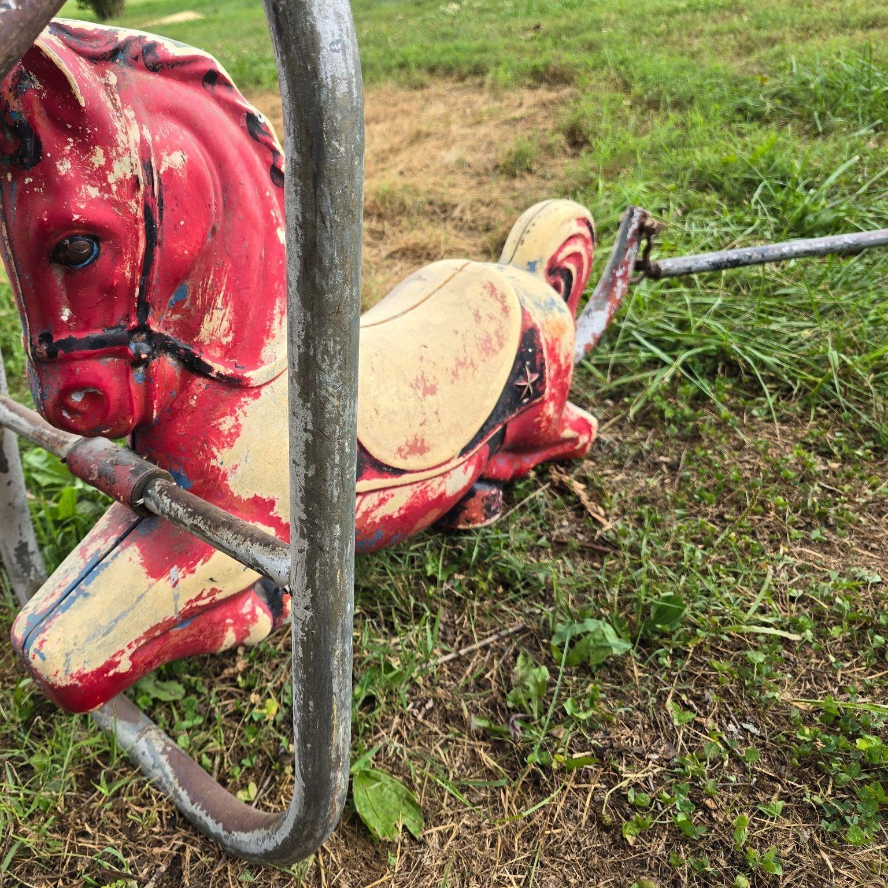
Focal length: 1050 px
**Is it the case that the curved metal tube at 610,283 is closer to the camera than the red horse figure at 211,348?
[A] Yes
[B] No**
B

**What distance is the horizontal metal bar at 148,490 from the camera at?
[A] 231.5cm
[B] 133.6cm
[C] 400.9cm
[D] 77.1cm**
D

**How far away from the viewer does the point at 759,740 sit?
[A] 95.1cm
[B] 389.1cm
[C] 787.2cm
[D] 192.4cm**
A

**the camera and the point at 298,23 less than 70cm apart?
[A] Yes
[B] No**
A

**Depth to the point at 14,163, please.
[A] 117.4cm
[B] 38.5cm
[C] 67.2cm
[D] 22.0cm**
C

**The red horse figure at 211,348 and the curved metal tube at 610,283: distance?
[A] 67.2cm
[B] 135.7cm
[C] 274.0cm**
A

